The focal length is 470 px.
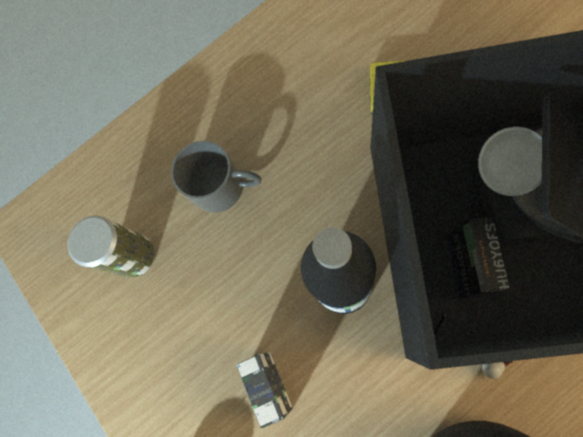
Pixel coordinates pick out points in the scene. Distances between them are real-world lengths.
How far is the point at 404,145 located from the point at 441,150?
53 mm

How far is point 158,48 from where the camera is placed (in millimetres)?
1882

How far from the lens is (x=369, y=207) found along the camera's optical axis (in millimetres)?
672

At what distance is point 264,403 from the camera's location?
55.0 cm

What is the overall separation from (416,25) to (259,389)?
583 millimetres

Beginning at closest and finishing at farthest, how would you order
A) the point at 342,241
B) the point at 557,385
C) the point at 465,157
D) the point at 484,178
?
the point at 342,241, the point at 484,178, the point at 557,385, the point at 465,157

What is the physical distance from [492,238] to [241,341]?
0.355 metres

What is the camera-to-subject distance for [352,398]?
61.3 cm

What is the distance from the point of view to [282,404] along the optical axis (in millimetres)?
572

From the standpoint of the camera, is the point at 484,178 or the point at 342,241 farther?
the point at 484,178

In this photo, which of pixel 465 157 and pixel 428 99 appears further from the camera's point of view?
pixel 465 157

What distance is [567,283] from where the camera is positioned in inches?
23.96

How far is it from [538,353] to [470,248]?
19.3 cm

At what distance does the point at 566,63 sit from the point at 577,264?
0.264m

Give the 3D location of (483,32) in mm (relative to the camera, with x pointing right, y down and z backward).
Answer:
(292, -284, -714)

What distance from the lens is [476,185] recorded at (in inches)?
24.23

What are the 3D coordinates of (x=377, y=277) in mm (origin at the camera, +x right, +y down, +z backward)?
(119, 81, -647)

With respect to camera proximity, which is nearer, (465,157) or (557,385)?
(557,385)

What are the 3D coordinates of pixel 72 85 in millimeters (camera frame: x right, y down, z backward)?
(-887, -540, -1896)

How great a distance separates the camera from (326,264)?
0.358 m

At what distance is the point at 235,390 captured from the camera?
0.636 metres

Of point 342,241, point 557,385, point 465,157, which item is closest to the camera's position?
point 342,241

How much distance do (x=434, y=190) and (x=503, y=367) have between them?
0.806 feet
